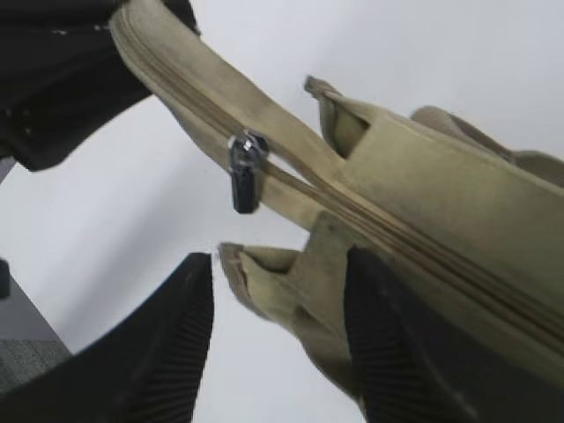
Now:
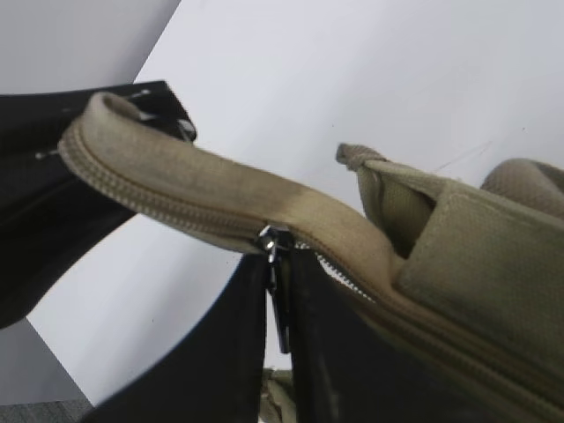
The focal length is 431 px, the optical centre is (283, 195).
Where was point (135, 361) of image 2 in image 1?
[100, 286]
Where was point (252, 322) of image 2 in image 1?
on the gripper
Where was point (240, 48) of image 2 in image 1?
[225, 12]
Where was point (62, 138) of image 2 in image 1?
[114, 21]
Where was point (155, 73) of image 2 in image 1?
hidden
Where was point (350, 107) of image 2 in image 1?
[320, 76]
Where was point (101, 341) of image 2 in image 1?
[68, 268]
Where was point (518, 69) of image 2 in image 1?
[462, 56]
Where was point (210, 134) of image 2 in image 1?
hidden
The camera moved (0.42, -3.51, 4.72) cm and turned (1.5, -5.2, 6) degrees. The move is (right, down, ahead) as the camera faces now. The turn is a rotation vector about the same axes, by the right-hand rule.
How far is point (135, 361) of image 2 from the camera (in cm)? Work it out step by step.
In image 1: (100, 286)
Lens distortion: small
With the camera's turn undone = (100, 286) rotated by (-1.5, 5.2, -6) degrees = (154, 311)
Disparity in y = 311 - 361 = -50 px
Pixels from centre = 311 - 195 = 116 px
Depth = (focal length * move down - pixels from centre * move ahead) / disparity = (431 * (-3.51) - 116 * 4.72) / (-50) = (-1512.81 - 547.52) / (-50) = -2060.33 / (-50) = 41.2 cm
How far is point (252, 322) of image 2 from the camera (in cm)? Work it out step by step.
In image 1: it moves with the camera, so can't triangulate
Estimated depth: about 8.3 cm
